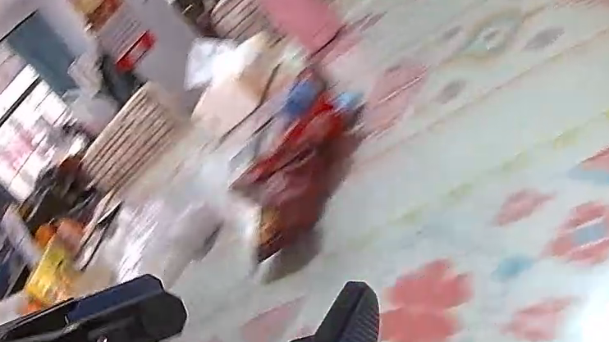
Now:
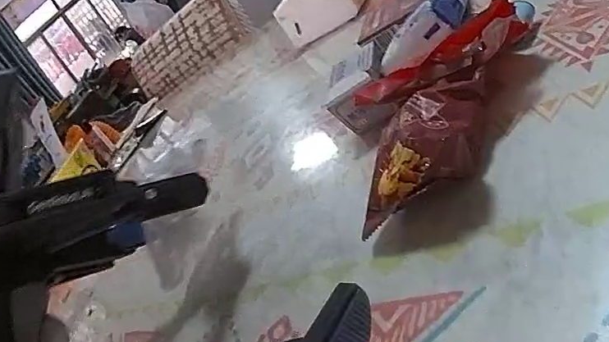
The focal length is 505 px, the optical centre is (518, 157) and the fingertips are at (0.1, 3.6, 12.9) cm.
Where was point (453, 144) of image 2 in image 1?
[296, 205]
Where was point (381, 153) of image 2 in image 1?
[260, 215]
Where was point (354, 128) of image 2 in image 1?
[251, 198]
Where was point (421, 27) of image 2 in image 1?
[281, 123]
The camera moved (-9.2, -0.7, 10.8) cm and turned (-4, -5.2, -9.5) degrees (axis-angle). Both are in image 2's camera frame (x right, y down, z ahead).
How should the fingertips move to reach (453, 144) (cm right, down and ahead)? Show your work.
Same point in image 1: (296, 205)
Lens distortion: too large to triangulate
Depth by eye ≈ 21.2 cm
Right of the camera = (x − centre x) × depth / focal length = (453 − 518) × 21.2 / 505 = -2.7 cm
Down from the camera = (y − centre y) × depth / focal length = (144 − 157) × 21.2 / 505 = -0.5 cm
From the fingertips = (right, down, depth) − fingertips = (-2.7, -0.5, 21.2) − (0.1, 3.6, 12.9) = (-2.8, -4.1, 8.3) cm
Is that point where the fingertips would close? no
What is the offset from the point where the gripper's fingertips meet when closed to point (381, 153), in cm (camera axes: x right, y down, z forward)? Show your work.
Same point in image 1: (260, 215)
Lens distortion: too large to triangulate
Depth by eye ≈ 22.8 cm
Right of the camera = (x − centre x) × depth / focal length = (381 − 518) × 22.8 / 505 = -6.2 cm
Down from the camera = (y − centre y) × depth / focal length = (153 − 157) × 22.8 / 505 = -0.2 cm
From the fingertips = (right, down, depth) − fingertips = (-6.2, -0.2, 22.8) − (0.1, 3.6, 12.9) = (-6.3, -3.8, 9.9) cm
Is that point where the fingertips would close? no
